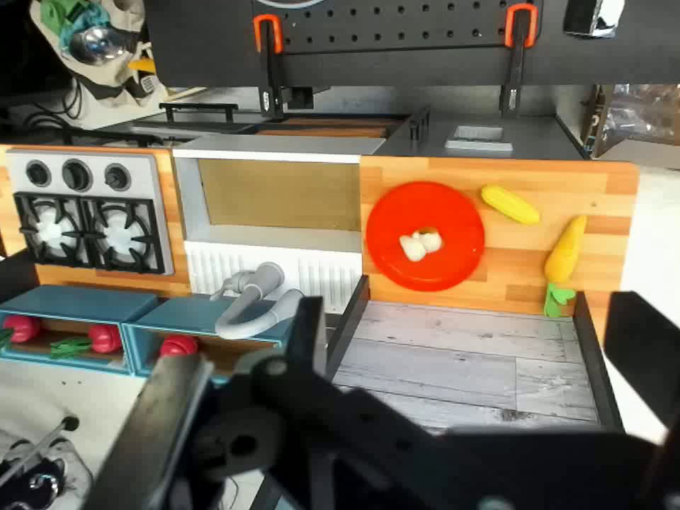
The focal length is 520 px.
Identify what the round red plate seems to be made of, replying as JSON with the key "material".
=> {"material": "plastic"}
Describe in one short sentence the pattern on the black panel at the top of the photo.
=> It has rows of small round holes.
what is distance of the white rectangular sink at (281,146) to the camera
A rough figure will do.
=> ~88 cm.
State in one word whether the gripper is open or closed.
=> Open
